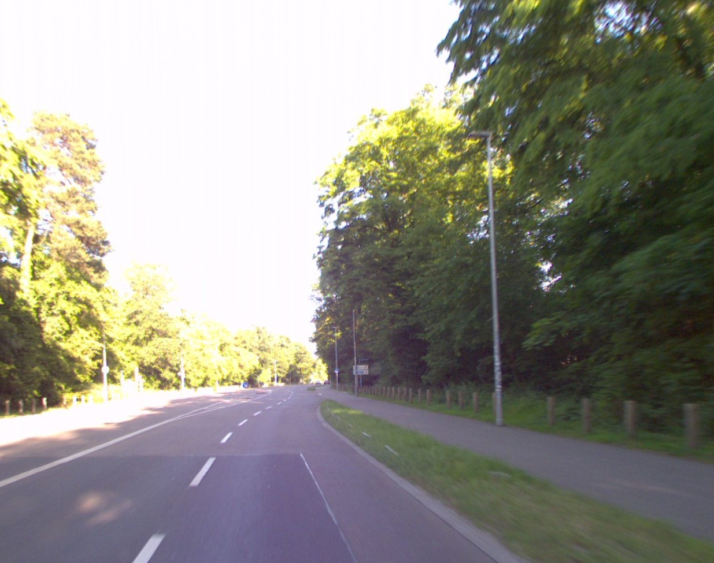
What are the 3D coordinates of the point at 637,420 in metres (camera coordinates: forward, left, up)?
(13.78, -6.28, -3.23)

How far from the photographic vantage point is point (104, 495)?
22.5 feet

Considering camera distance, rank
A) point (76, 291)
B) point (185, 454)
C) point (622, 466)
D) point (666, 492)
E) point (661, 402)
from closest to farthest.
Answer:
point (666, 492) < point (622, 466) < point (185, 454) < point (661, 402) < point (76, 291)

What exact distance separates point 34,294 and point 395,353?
82.3 ft

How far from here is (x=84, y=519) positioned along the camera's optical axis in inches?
220

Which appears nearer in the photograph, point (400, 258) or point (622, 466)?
point (622, 466)

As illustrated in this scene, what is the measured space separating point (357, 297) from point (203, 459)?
94.6 ft

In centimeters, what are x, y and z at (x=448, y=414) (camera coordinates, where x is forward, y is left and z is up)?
(2176, -334, -510)

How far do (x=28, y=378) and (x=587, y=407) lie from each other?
32.2 m

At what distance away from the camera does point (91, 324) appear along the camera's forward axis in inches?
1596

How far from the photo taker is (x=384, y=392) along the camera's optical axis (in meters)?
38.1

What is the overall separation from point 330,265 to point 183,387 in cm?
4401

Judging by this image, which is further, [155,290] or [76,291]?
[155,290]

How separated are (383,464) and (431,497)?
9.76ft

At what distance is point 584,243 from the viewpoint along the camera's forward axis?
57.1 ft

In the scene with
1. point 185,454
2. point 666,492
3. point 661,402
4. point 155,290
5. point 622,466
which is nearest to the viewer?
point 666,492

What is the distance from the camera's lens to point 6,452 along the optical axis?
11178mm

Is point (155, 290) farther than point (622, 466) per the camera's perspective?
Yes

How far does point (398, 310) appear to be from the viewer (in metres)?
36.9

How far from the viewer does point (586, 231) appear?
643 inches

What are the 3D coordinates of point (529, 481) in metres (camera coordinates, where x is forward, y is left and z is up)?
(8.13, -2.39, -2.83)

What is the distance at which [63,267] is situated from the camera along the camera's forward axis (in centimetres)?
3966

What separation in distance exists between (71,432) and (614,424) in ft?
51.2
